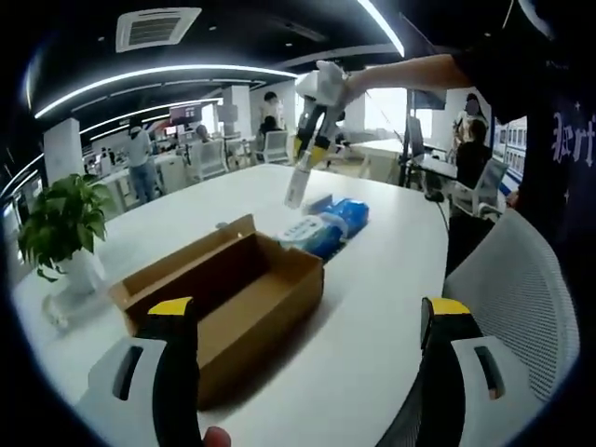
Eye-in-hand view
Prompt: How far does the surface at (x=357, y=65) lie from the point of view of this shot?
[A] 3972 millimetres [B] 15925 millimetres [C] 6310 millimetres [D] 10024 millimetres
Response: A

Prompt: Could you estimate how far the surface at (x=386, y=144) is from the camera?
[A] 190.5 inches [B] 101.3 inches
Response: B

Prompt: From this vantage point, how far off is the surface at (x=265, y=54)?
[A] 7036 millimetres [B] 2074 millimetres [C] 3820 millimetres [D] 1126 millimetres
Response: C

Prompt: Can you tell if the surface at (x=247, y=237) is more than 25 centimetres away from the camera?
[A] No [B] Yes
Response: B

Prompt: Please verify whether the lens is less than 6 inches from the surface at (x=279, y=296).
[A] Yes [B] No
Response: B

